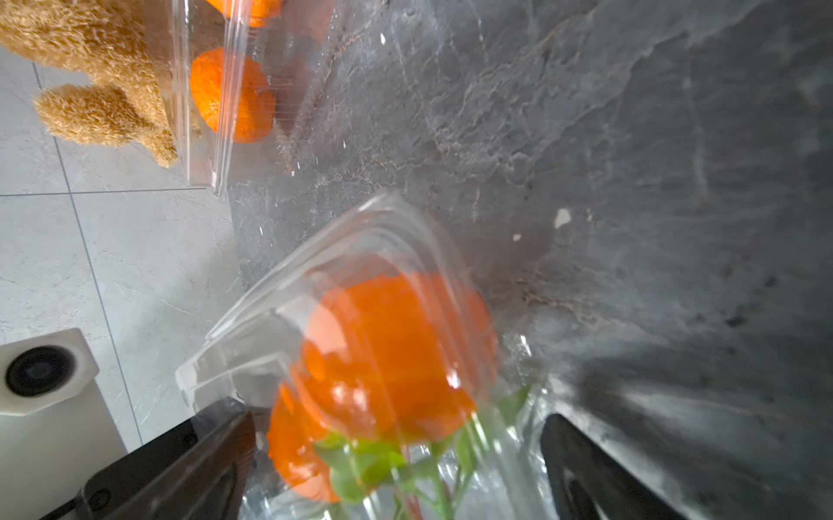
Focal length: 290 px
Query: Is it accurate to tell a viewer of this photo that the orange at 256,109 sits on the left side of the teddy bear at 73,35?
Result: No
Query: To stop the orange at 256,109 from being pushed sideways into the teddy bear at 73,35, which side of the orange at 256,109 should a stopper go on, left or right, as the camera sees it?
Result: Left
